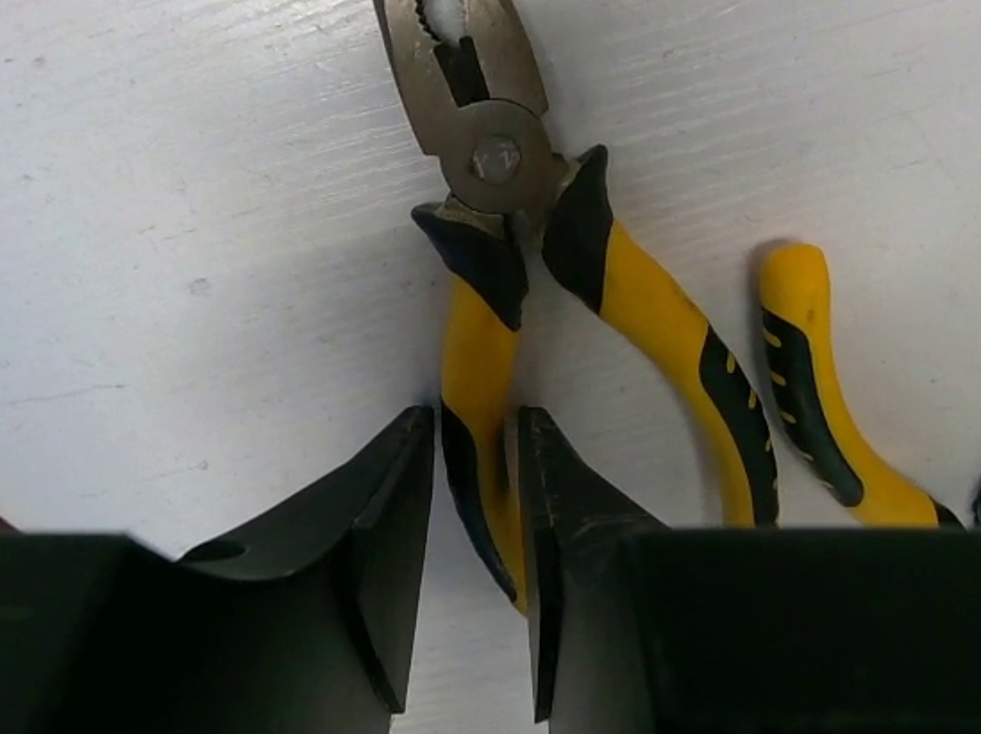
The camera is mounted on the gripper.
(1) Is the yellow-and-black pliers at 470,86 beyond where the jaws end up after a 4 centimetres advance along their pointing direction?
Solution: no
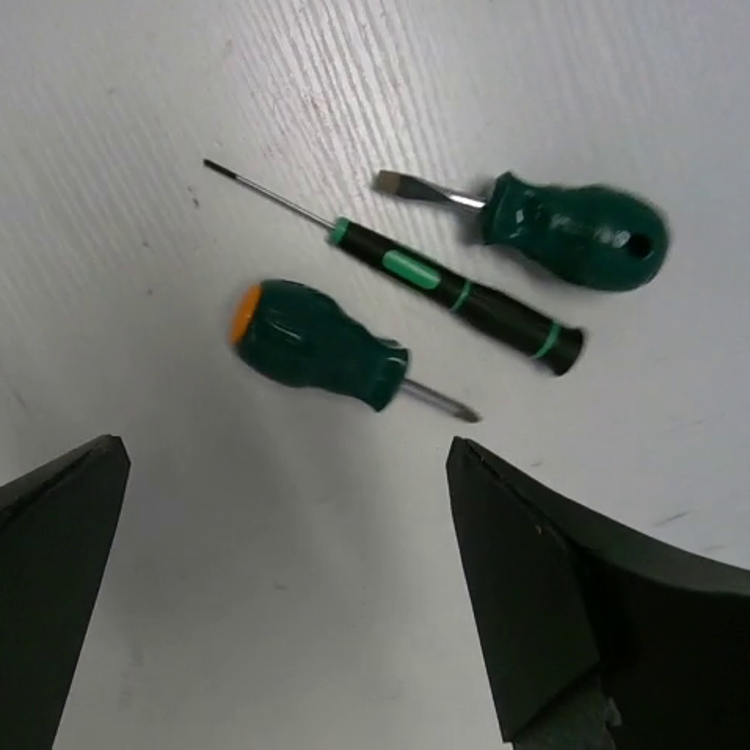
(2) Is the stubby green-handled screwdriver at 291,333 beyond where the jaws end up after a 4 centimetres advance along their pointing direction?
Solution: yes
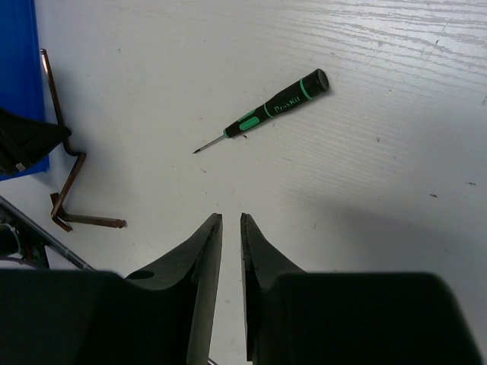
(3) Is the screwdriver at 313,84 beyond where the jaws end up after a 20 centimetres advance along their pointing direction?
Solution: no
